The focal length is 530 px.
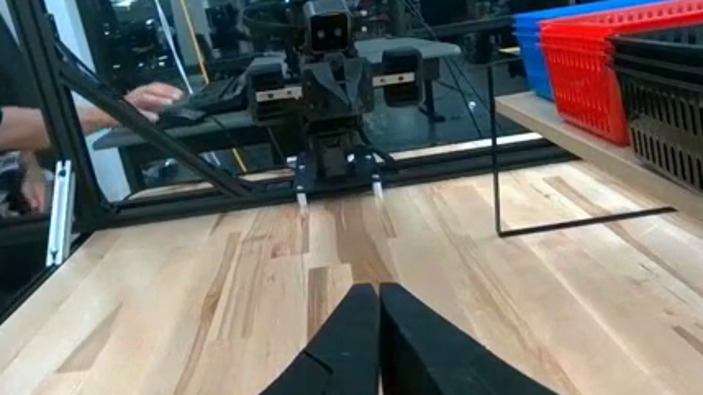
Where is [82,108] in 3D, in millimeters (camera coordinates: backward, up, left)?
(-819, 139, 421)

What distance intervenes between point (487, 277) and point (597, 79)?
0.227 metres

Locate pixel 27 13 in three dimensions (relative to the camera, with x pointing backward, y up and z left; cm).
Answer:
(-69.2, 24.4, 43.1)

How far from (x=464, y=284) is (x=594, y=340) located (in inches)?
5.04

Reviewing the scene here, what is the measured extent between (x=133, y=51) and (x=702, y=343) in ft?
11.775

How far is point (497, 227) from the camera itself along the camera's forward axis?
1.957ft

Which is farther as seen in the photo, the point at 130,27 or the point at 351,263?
the point at 130,27

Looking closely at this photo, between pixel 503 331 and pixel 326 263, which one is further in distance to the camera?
pixel 326 263

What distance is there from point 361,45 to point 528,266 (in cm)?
30.6

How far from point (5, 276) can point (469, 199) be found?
27.19 inches

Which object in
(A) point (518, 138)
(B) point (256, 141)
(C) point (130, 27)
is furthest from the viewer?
(C) point (130, 27)

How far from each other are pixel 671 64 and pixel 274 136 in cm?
99.5

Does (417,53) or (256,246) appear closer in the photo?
(417,53)

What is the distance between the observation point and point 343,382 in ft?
0.212

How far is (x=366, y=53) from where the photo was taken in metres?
0.595

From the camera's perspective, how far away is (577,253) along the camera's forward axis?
52.1cm

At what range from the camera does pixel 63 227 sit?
27.92 inches

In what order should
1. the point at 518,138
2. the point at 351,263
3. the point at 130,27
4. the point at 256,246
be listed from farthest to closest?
the point at 130,27 > the point at 518,138 > the point at 256,246 > the point at 351,263

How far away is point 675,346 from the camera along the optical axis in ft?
1.223

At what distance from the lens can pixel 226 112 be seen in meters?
1.255

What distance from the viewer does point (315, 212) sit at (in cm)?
73.2

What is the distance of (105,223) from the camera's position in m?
0.783

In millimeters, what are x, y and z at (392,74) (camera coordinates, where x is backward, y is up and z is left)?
(-590, 134, -44)
